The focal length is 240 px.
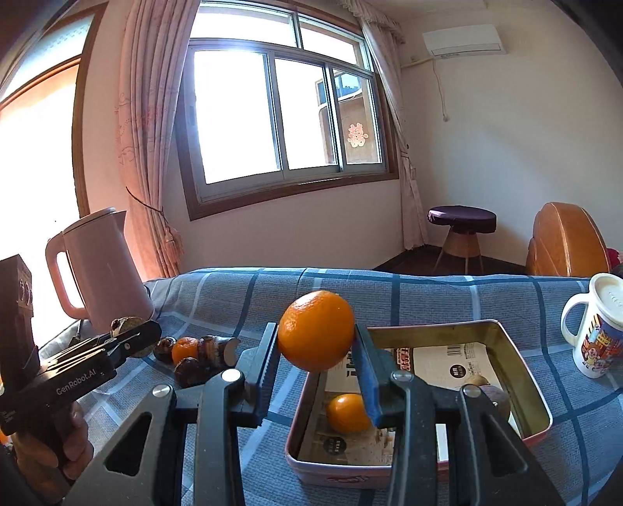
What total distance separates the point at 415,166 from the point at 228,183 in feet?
6.301

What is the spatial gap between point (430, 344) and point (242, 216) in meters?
1.159

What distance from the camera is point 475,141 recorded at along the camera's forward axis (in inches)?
63.14

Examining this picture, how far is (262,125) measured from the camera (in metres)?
1.247

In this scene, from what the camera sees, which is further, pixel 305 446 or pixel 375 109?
pixel 375 109

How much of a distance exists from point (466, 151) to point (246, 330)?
2392mm

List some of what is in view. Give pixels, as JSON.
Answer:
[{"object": "tin", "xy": [519, 385]}]

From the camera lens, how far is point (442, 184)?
204.8 cm

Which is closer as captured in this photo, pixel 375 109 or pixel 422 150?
pixel 375 109

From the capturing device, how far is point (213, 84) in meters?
0.966

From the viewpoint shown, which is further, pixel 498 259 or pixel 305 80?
pixel 498 259

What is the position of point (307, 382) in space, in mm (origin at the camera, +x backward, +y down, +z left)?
(-181, 94, 5)

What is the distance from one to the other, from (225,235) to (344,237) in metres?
0.901

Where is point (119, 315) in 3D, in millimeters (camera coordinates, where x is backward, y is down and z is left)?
(-305, 82, 335)

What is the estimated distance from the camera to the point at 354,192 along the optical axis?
5.680 feet

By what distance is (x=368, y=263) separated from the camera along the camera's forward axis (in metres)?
2.008

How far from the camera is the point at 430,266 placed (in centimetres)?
204.4

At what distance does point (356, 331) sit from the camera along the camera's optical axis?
11.0cm
